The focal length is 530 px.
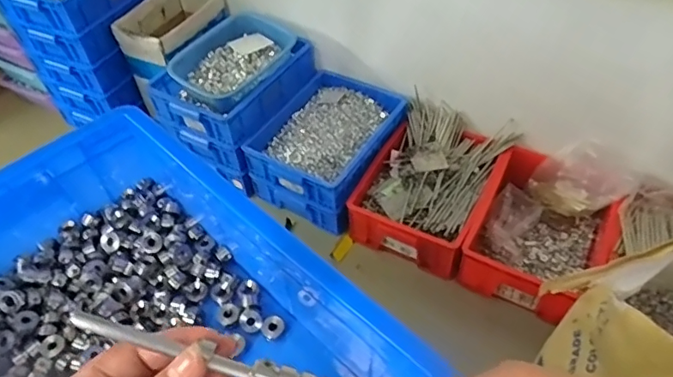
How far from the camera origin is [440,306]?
4.477 ft

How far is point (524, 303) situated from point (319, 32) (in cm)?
104.7

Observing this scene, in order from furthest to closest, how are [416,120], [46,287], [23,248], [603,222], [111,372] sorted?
1. [416,120]
2. [603,222]
3. [23,248]
4. [46,287]
5. [111,372]

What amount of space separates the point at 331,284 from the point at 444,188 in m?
1.083

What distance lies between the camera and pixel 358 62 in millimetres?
1786

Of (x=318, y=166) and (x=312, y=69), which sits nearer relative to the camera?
(x=318, y=166)

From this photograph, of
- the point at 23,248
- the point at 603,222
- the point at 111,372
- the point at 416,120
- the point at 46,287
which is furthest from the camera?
the point at 416,120

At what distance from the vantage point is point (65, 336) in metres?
0.451

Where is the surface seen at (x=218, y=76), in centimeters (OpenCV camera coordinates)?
(-34.9, -33.1, 156.5)

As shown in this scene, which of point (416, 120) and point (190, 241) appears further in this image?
point (416, 120)

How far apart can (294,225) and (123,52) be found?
77.8 centimetres

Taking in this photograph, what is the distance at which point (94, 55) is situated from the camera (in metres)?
1.593

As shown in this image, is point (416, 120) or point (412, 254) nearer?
point (412, 254)

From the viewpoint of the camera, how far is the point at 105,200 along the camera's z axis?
0.546 metres

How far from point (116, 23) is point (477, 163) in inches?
45.86

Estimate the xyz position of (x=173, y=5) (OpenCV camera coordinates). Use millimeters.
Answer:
(-557, -627, 1814)

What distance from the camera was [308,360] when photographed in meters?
0.448

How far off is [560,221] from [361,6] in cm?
84.5

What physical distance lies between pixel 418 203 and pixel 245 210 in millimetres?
1017

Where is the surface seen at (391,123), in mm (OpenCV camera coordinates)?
(172, -201, 1647)

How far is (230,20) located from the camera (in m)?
1.709

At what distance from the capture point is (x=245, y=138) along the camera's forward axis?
5.042 ft

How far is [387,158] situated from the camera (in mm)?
1547
